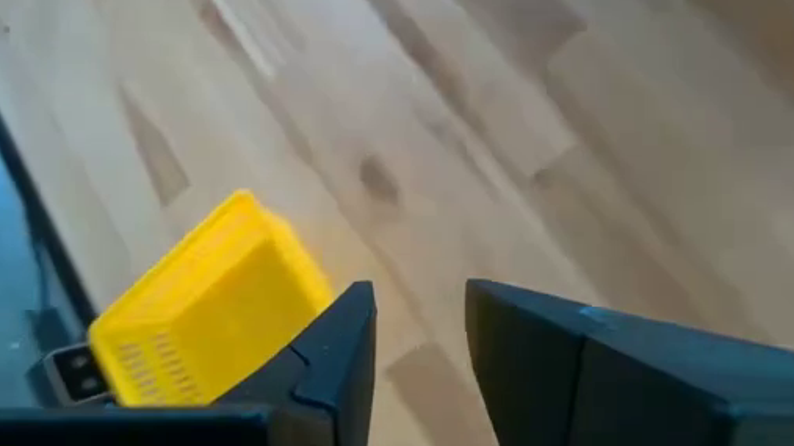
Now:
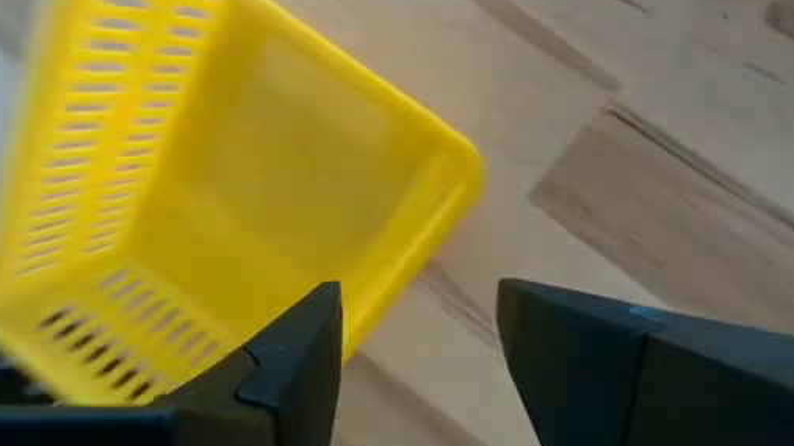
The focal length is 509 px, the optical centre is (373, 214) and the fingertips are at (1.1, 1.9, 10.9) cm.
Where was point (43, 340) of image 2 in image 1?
[117, 357]
